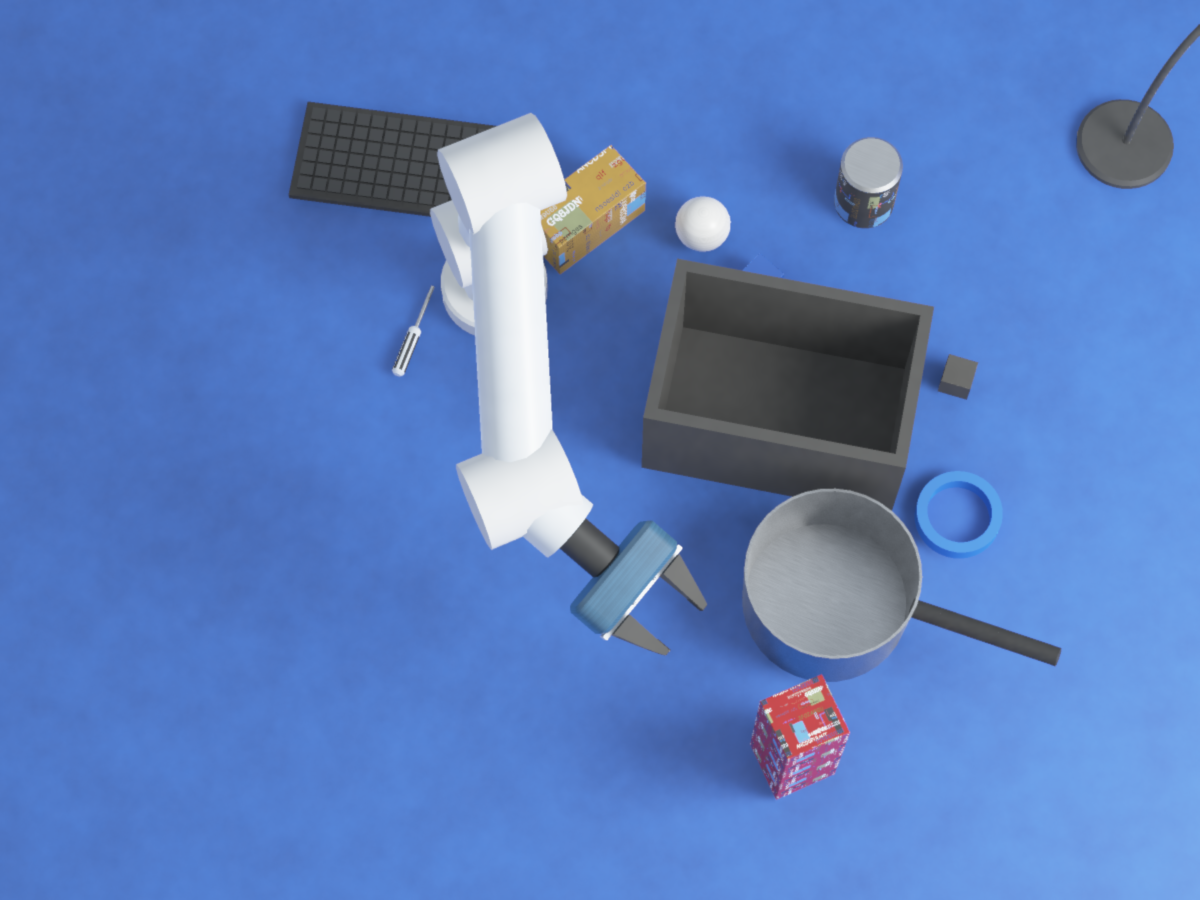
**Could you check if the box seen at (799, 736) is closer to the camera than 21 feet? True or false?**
True

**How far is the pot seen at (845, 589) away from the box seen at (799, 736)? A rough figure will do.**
The estimated distance from the box seen at (799, 736) to the pot seen at (845, 589) is 1 foot.

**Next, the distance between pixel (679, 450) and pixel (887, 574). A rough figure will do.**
In the real scene, pixel (679, 450) and pixel (887, 574) are separated by 1 foot, point to point.

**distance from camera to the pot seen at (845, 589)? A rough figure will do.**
From the lens, the pot seen at (845, 589) is about 10 feet away.

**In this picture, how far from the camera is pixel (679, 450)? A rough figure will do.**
The image puts pixel (679, 450) at a depth of 10 feet.

